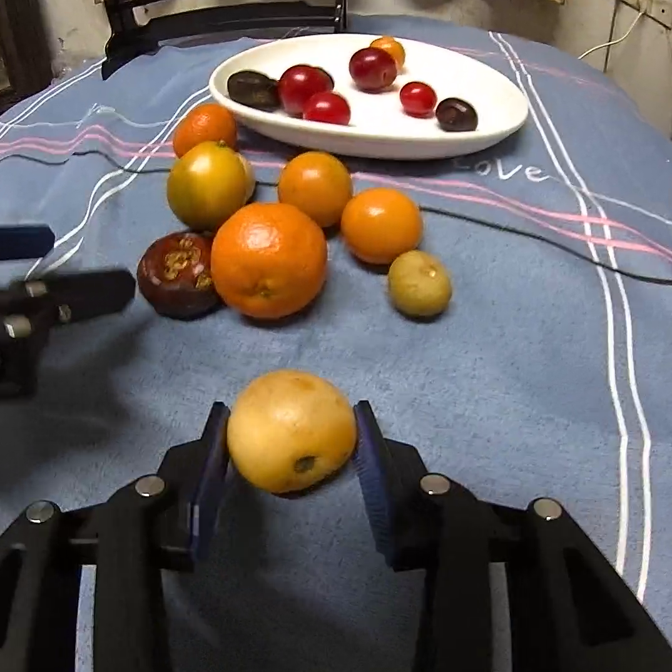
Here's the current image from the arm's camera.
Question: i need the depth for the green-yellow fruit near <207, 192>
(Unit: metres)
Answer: I'd estimate 0.156m.

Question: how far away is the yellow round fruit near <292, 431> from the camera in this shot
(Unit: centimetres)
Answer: 9.9cm or so.

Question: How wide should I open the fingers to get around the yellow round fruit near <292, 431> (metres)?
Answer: I'd say 0.038m.

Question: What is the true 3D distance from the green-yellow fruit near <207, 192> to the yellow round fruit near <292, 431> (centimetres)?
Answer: Just about 10.7cm.

